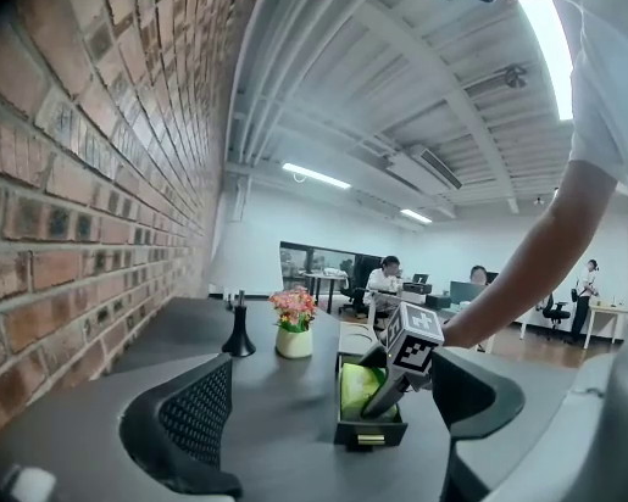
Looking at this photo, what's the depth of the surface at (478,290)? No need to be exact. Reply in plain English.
Depth: 1.15m.

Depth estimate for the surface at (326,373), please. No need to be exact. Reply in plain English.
The camera is 0.42m from the surface at (326,373).

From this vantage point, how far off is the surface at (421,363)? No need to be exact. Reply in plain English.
The surface at (421,363) sits about 0.21m away.

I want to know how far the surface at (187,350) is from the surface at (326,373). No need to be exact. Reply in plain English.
I get 0.39m.

